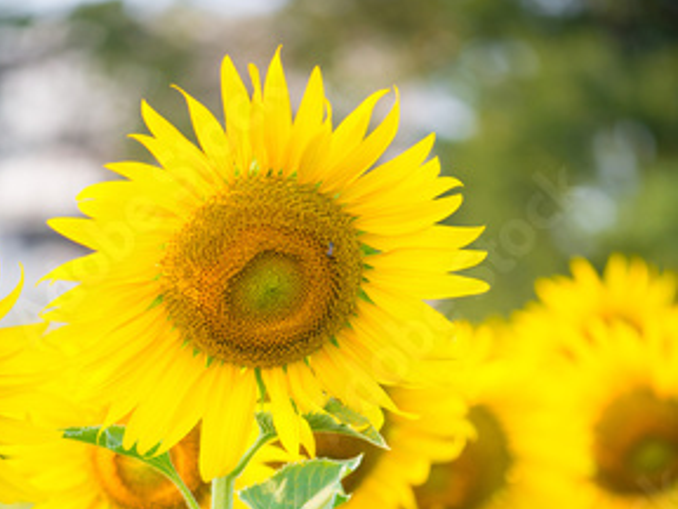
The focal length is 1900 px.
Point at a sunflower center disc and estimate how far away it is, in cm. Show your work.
Pixel: (262, 272)
Edge pixels: (170, 319), (354, 227)
Size in pixels = sqrt((354 - 170)^2 + (319 - 227)^2) = 206 px
True size ≈ 10.1 cm
Depth = focal length * true size / size in pixels = 1900 * 10.1 / 206 = 93.2 cm
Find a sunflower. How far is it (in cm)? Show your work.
Pixel: (260, 272)
Edge pixels: (81, 366), (439, 173)
Size in pixels = sqrt((439 - 81)^2 + (366 - 173)^2) = 407 px
True size ≈ 19.9 cm
Depth = focal length * true size / size in pixels = 1900 * 19.9 / 407 = 92.9 cm
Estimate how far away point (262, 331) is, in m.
0.937
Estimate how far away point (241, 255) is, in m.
0.929
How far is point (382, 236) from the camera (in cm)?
93.9
